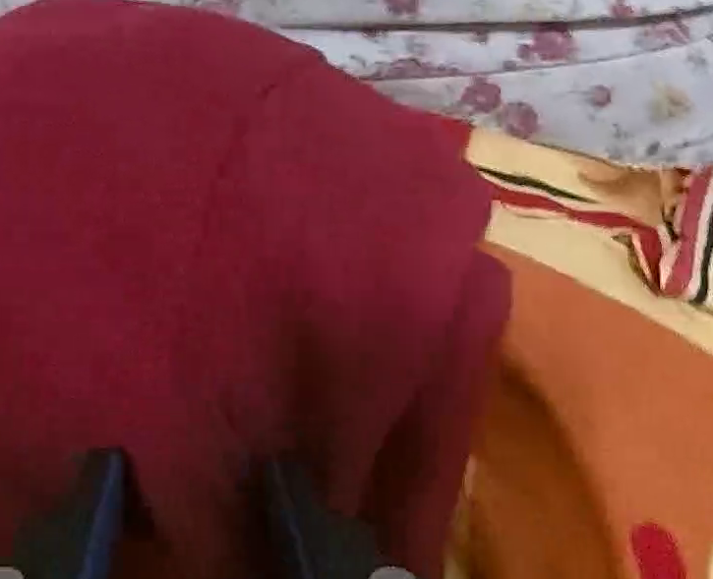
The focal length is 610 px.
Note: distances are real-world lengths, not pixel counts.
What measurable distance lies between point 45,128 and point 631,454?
208 millimetres

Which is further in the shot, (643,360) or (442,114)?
(442,114)

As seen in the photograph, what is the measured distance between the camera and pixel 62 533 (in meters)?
0.08

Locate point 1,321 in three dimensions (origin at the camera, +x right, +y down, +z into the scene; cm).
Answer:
(-7.5, 0.7, 11.2)

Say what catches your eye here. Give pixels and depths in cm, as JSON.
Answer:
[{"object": "garment", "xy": [100, 255], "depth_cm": 12.8}]

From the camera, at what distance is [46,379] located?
0.358ft

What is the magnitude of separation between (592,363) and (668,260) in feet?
0.25

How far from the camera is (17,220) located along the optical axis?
128 millimetres

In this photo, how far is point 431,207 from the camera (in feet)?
0.53

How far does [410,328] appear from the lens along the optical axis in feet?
0.47

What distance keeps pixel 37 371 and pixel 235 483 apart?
4.7 centimetres

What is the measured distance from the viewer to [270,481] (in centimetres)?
10.6

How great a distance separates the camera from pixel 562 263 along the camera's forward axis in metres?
0.26

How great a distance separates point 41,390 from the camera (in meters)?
0.11

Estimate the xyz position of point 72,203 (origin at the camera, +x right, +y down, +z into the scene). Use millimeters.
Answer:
(-68, -22, 134)

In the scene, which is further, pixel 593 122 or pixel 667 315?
pixel 593 122

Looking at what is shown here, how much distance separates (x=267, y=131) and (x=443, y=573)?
121 millimetres

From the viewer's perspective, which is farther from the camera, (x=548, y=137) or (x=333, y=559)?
(x=548, y=137)
